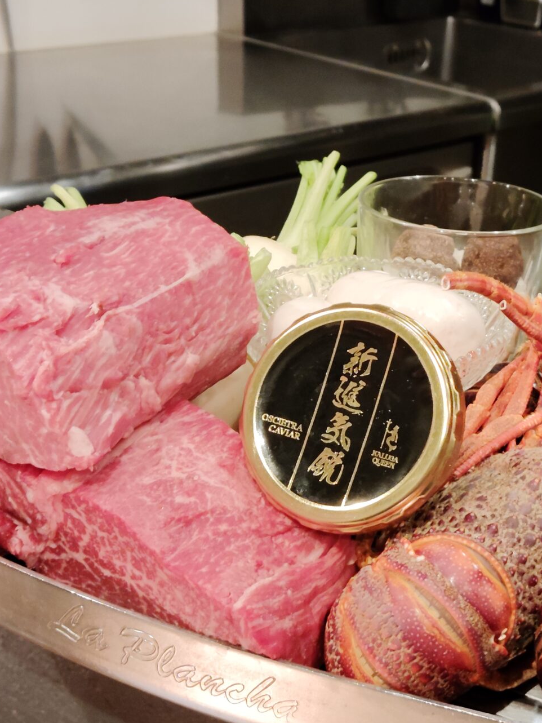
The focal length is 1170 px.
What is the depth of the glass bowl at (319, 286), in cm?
65.5
